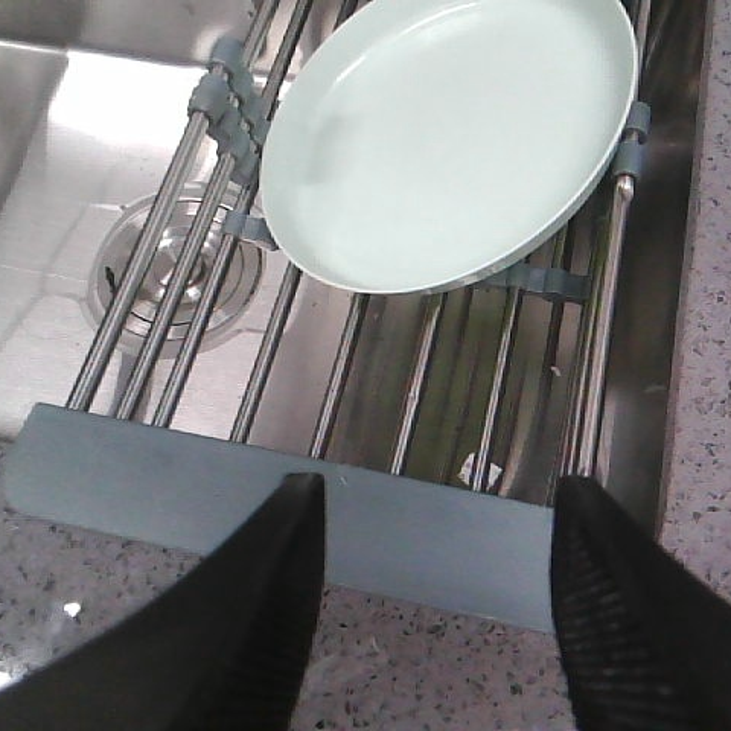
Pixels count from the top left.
From the hand camera's perspective, the plate at pixel x=445, y=137 is offset from the gripper centerline by 3.1 centimetres up.
The scene depth at the plate at pixel x=445, y=137 is 36.4 centimetres.
For the fingers to line up with the plate at pixel x=445, y=137, the hand should shift 0.5 centimetres right.
